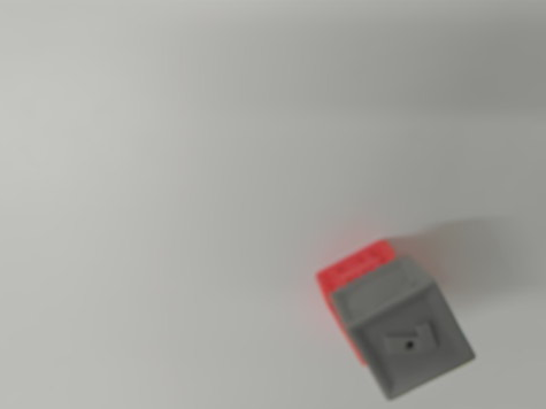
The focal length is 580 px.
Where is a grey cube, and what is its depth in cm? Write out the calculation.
Position in the image: (394, 313)
Opposite edges: (372, 271), (430, 379)
Span in pixels = √((430 - 372)² + (379 - 271)²) = 123 px
True span ≈ 7.4 cm
Depth = focal length × true span / span in pixels = 580 × 7.4 / 123 = 34.9 cm
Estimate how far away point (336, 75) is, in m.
0.378
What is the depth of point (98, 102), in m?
0.386
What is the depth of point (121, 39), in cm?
37.3
